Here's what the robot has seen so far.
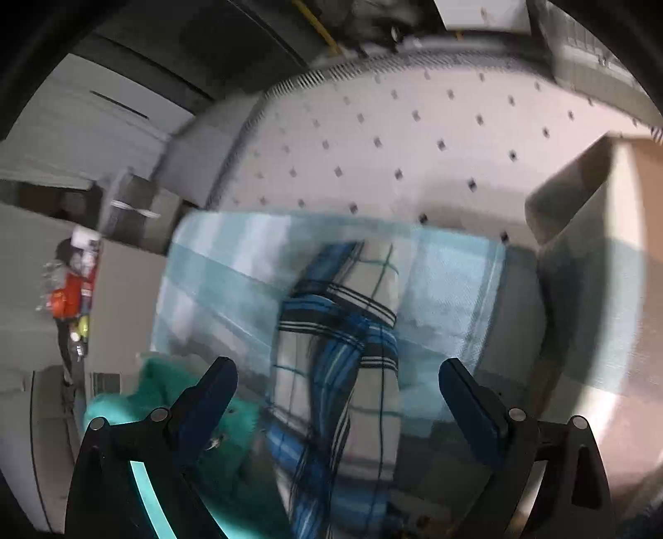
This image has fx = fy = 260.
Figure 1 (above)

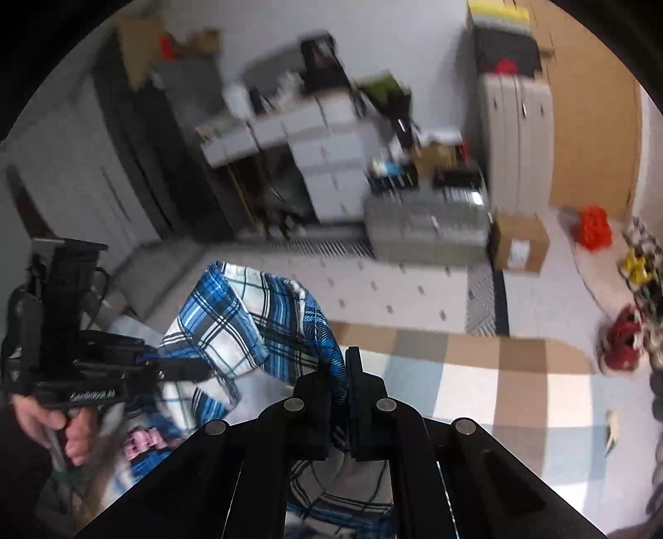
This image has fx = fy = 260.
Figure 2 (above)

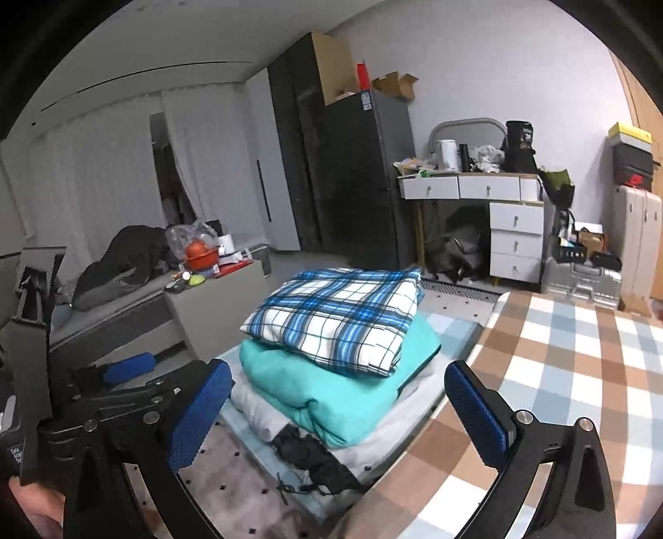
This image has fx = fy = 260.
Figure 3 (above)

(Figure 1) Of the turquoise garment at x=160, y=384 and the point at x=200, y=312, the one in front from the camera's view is the turquoise garment at x=160, y=384.
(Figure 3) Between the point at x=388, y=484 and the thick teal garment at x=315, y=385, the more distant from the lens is the thick teal garment at x=315, y=385.
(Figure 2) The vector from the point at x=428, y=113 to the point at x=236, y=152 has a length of 43.0 inches.
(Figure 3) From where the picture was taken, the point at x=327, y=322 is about 12.6 inches away.
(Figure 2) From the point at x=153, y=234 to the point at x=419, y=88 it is 108.7 inches.
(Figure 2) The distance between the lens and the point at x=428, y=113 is 45.5 inches.
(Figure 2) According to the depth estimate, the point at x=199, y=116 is 47.5 inches from the camera.
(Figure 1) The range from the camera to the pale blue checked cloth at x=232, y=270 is 12.1 inches.
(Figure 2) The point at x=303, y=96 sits 37.5 inches from the camera.
